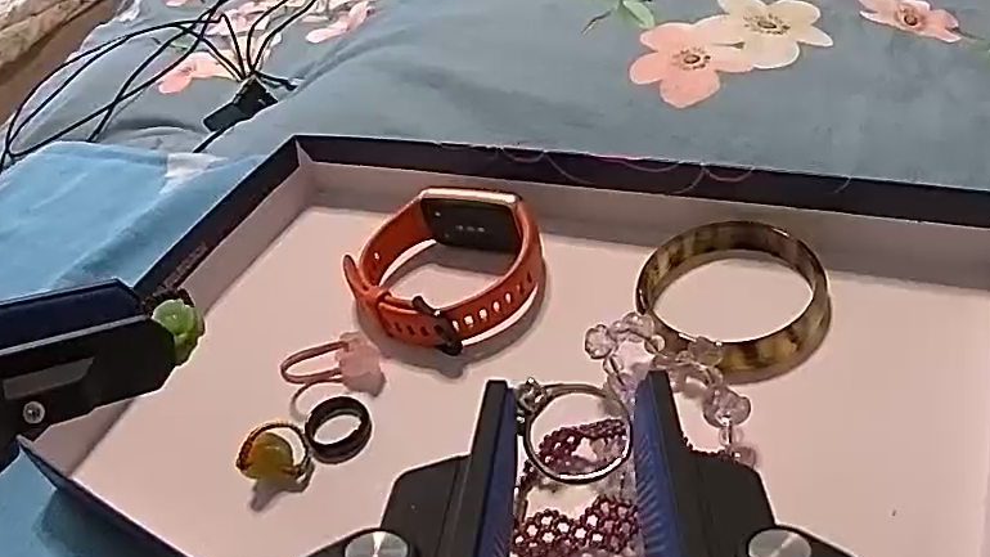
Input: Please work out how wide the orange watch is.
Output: 2.6 inches
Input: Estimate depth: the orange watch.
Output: 11.2 inches
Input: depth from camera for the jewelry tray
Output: 7.8 inches
